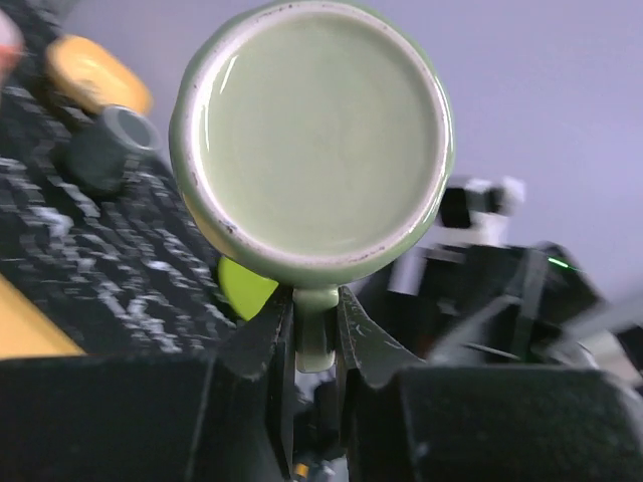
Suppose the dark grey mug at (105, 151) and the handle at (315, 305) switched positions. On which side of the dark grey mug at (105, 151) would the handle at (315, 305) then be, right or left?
Left.
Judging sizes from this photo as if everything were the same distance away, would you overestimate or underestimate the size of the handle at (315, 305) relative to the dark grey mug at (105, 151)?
Overestimate.
